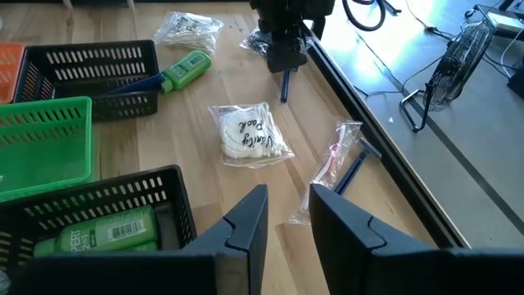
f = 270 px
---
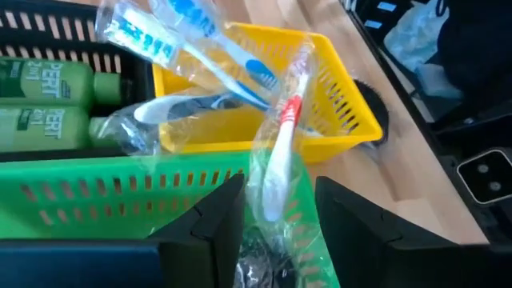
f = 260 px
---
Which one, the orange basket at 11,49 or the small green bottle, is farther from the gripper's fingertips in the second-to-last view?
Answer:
orange basket
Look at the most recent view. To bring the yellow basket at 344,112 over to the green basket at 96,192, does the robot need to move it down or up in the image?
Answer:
down
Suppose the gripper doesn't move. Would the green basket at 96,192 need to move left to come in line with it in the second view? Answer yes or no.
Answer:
no
